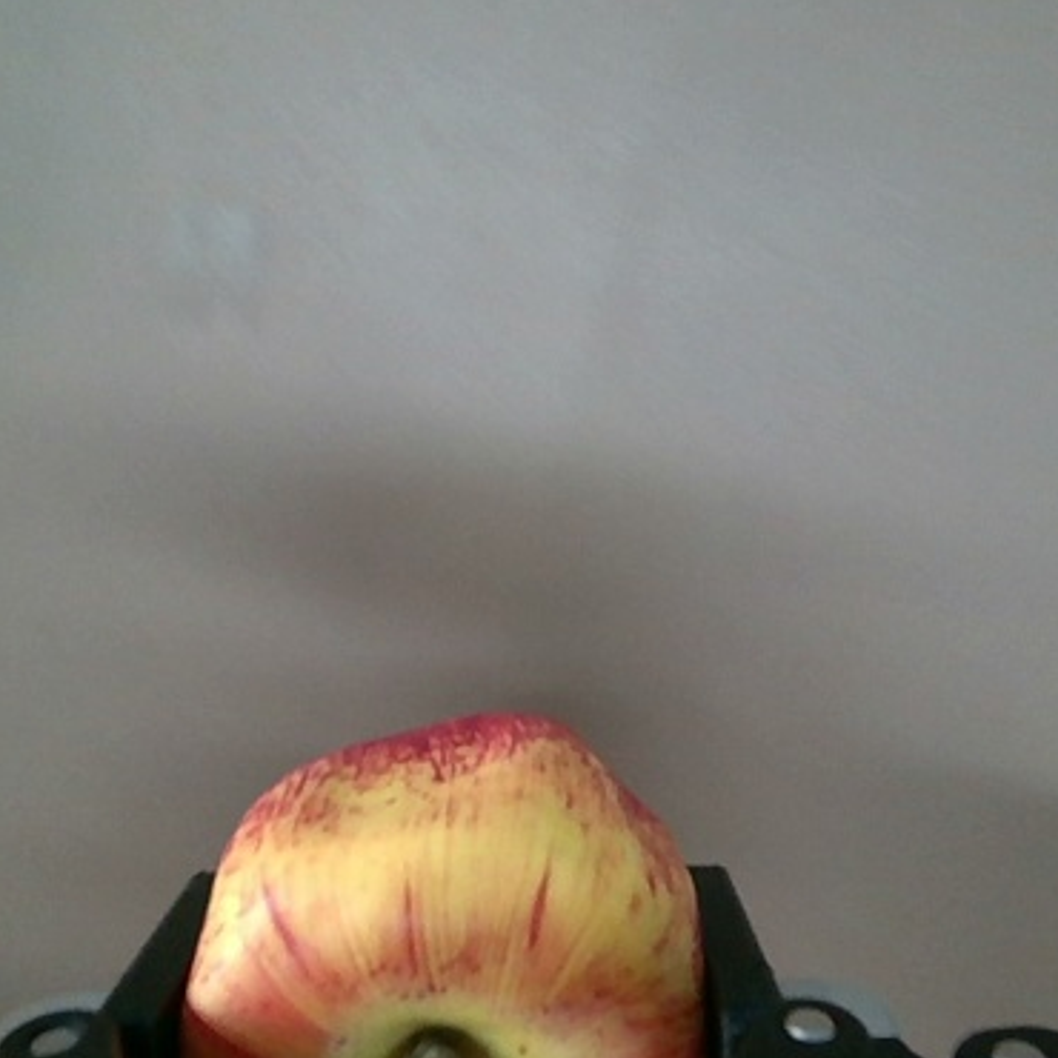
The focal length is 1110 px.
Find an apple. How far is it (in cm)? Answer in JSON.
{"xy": [444, 982], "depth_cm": 11.3}
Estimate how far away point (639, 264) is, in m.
0.262
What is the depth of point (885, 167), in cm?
25.8
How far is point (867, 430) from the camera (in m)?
0.268
